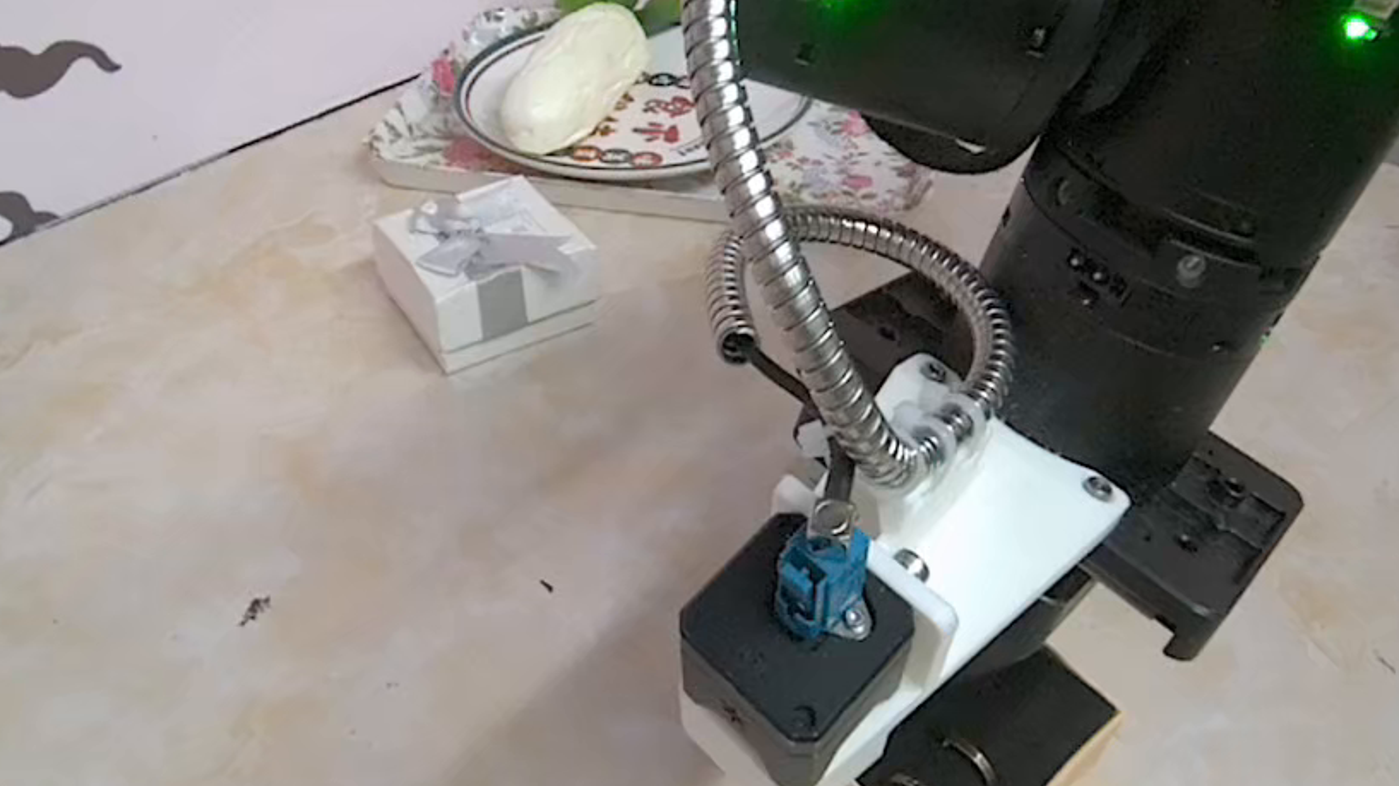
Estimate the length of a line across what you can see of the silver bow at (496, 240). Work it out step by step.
Actual size ≈ 6.4 cm
Opposite edges: (417, 235), (564, 245)
Size in the image = √((564 − 417)² + (245 − 235)²) = 147 px
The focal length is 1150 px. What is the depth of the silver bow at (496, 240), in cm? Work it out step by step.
Depth = focal length × actual size ÷ size in the image = 1150 × 6.4 ÷ 147 = 50.1 cm
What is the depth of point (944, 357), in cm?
25.2
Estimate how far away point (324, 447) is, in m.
0.446
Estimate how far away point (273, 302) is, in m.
0.526
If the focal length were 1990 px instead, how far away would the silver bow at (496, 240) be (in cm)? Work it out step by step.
Depth = focal length × actual size ÷ size in the image = 1990 × 6.4 ÷ 147 = 86.6 cm
